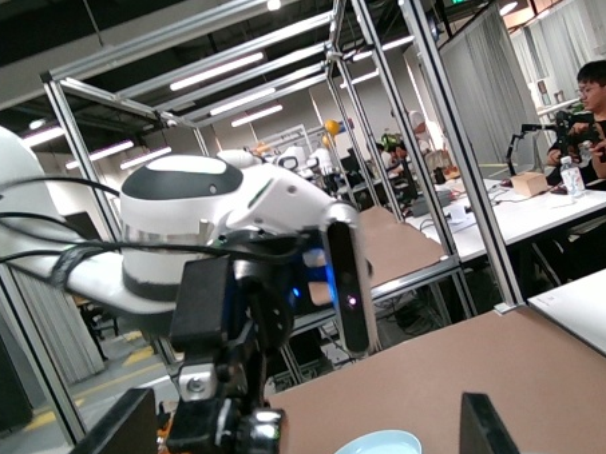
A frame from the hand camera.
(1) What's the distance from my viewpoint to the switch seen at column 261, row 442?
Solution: About 330 millimetres.
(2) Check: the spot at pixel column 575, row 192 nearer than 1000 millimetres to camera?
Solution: No.
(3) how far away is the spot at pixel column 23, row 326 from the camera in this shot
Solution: About 1309 millimetres.
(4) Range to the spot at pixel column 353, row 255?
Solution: About 372 millimetres.
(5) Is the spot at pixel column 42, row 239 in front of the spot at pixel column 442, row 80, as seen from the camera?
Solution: Yes.
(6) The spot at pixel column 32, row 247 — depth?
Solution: About 516 millimetres.
